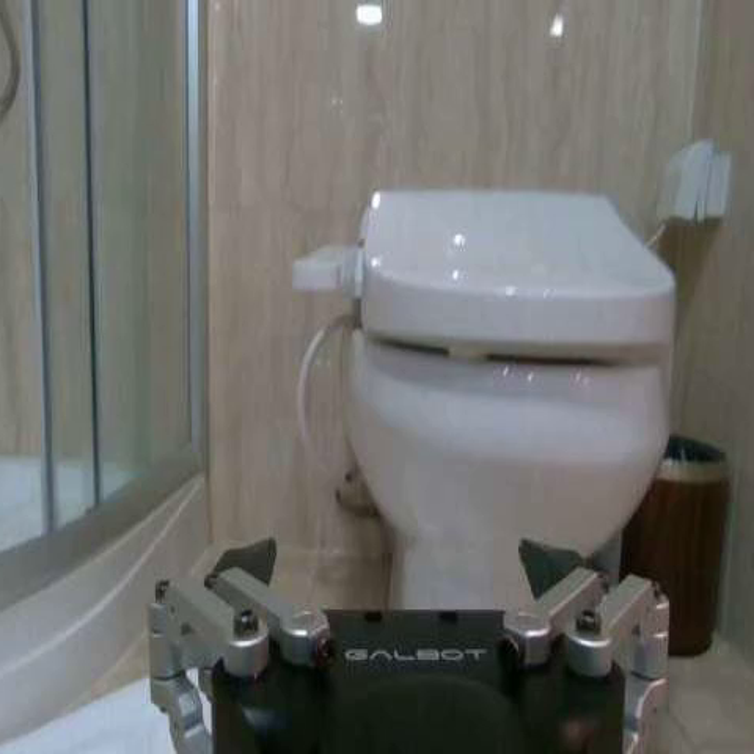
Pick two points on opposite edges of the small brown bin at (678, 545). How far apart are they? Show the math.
True size ≈ 17.0 cm
Edges: (624, 540), (721, 550)
Size in the image = √((721 - 624)² + (550 - 540)²) = 98 px
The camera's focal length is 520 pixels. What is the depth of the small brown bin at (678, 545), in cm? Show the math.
Depth = focal length × true size / size in the image = 520 × 17.0 / 98 = 90.2 cm
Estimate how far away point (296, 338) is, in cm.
120.7
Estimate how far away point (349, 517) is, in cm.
122.7
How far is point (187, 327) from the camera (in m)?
1.203
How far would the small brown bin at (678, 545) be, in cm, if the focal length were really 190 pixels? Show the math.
Depth = focal length × true size / size in the image = 190 × 17.0 / 98 = 33.0 cm
